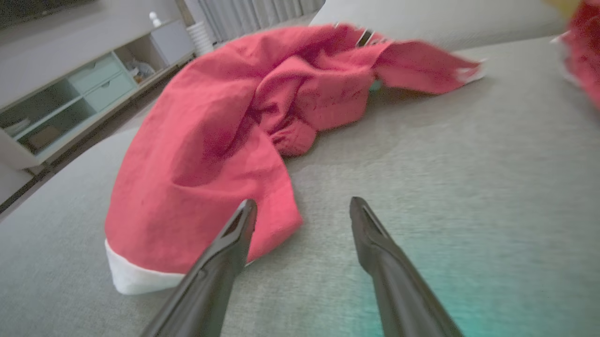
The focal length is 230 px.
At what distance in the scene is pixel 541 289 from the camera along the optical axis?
89mm

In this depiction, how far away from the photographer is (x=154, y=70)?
7.510 ft

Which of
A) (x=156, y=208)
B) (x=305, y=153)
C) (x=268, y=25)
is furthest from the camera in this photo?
(x=268, y=25)

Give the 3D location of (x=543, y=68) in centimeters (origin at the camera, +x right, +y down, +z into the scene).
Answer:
(20.5, -10.2, 18.4)

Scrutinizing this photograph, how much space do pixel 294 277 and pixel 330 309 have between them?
0.082ft

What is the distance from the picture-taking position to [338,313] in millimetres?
107

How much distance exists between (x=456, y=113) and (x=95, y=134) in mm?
2626

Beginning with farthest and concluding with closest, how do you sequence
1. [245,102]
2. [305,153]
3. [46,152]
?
1. [46,152]
2. [305,153]
3. [245,102]

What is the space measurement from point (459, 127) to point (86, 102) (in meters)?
2.312

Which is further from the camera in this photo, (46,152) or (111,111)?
(111,111)

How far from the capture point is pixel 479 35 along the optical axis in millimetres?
372

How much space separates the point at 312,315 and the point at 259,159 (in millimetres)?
97

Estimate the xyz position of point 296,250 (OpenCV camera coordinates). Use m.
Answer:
(-0.002, 0.036, 0.134)

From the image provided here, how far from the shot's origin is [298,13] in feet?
9.690

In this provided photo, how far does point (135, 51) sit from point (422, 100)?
2.929 m

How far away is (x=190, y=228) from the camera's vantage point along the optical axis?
0.435 ft

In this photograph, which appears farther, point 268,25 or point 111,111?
point 268,25

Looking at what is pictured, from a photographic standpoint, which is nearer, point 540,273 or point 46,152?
point 540,273

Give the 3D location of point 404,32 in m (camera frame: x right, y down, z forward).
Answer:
(0.194, -0.292, 0.424)

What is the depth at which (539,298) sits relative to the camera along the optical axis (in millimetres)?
87

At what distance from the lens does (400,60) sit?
0.576 ft

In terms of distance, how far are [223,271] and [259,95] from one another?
0.140m

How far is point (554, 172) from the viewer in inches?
4.60
